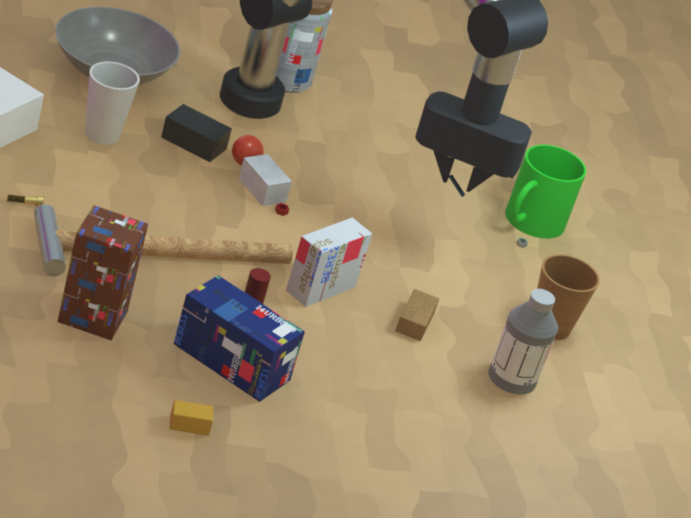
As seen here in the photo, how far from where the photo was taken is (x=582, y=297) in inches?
103.21

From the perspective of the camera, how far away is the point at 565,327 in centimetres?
265.7

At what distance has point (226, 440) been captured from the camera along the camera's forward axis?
7.739ft

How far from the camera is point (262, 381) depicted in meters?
2.411

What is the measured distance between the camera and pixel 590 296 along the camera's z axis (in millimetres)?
2632

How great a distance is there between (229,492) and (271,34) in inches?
31.30

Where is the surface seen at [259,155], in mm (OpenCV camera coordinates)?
(-115, -139, 2794)

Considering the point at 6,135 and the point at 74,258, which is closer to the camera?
the point at 74,258

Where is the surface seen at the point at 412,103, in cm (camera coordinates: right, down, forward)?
(9.8, -22.6, 305.4)

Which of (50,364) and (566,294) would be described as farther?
(566,294)

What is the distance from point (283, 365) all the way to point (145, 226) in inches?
8.95

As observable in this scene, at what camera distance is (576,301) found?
8.609ft

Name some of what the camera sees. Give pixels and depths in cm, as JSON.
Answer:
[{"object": "mug", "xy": [545, 191], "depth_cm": 280.8}]

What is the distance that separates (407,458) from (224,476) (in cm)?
22.8

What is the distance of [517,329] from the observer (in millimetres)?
2512

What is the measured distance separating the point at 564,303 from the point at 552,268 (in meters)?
0.064

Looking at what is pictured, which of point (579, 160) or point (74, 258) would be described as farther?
point (579, 160)

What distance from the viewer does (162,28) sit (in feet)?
9.705
